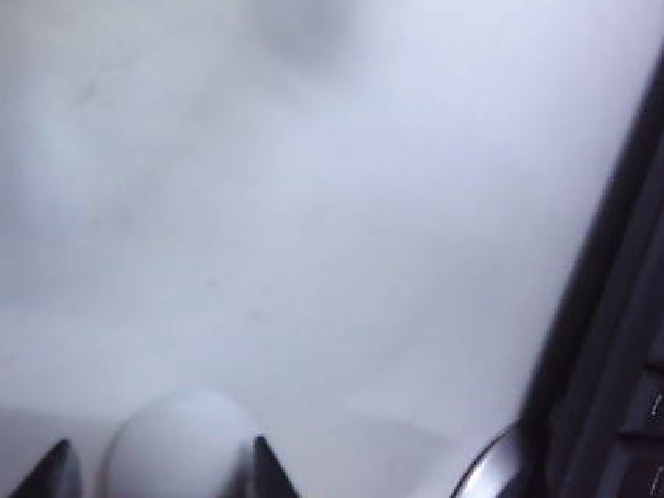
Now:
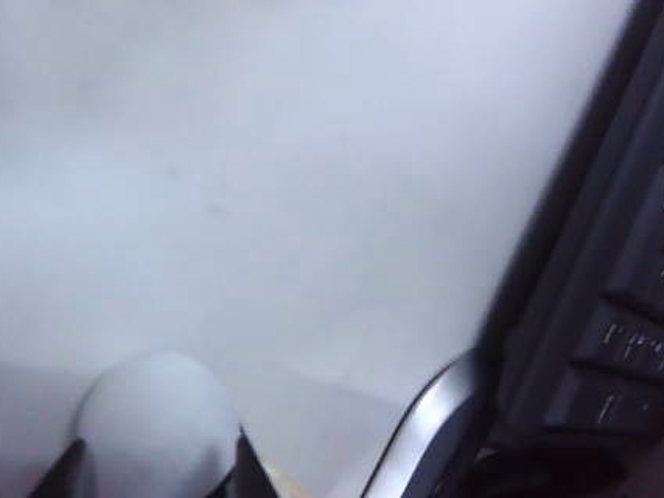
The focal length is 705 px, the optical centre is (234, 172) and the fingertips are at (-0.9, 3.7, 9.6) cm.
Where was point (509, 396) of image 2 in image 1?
[558, 475]
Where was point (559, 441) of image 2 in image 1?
out of view
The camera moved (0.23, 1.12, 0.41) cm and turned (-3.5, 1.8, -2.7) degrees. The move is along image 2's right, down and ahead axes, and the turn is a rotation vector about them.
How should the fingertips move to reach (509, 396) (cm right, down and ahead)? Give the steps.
Same point in image 1: (558, 475)
Lens distortion: small
Without the rotation = (558, 475) rotated by (3.5, -1.8, 2.7) degrees = (511, 435)
Parallax in y = 435 - 396 = 39 px
Pixels from centre = 435 - 172 = 263 px
Depth = (focal length · move down - pixels from centre · move ahead) / parallax = (705 · 1.12 - 263 · 0.41) / 39 = (789.6 - 107.83) / 39 = 681.77 / 39 = 17.5 cm
Right of the camera = (x - centre x) · depth / focal length = (509 - 234) · 17.5 / 705 = 6.8 cm
Down from the camera = (y - centre y) · depth / focal length = (396 - 172) · 17.5 / 705 = 5.6 cm
From the fingertips = (right, down, depth) - fingertips = (6.8, 5.6, 17.5) - (-0.9, 3.7, 9.6) = (7.7, 1.9, 7.9) cm
Would closing now pinch that exact spot? no
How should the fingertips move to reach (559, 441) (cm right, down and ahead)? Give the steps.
Same point in image 1: out of view, so can't triangulate
Depth ≈ 19.9 cm
Right of the camera = (x - centre x) · depth / focal length = (559 - 234) · 19.9 / 705 = 9.2 cm
Down from the camera = (y - centre y) · depth / focal length = (441 - 172) · 19.9 / 705 = 7.6 cm
From the fingertips = (right, down, depth) - fingertips = (9.2, 7.6, 19.9) - (-0.9, 3.7, 9.6) = (10.1, 3.9, 10.3) cm
Would closing now pinch that exact spot? no
